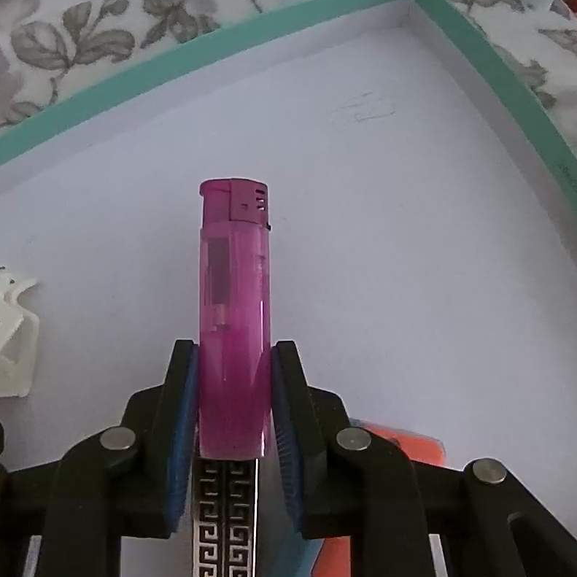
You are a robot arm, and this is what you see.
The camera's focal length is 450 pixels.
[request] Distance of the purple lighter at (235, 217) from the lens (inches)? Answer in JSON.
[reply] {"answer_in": 4.9}
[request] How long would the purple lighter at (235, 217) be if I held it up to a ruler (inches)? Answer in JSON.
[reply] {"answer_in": 3.1}
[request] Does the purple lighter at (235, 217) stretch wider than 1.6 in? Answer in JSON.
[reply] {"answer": false}
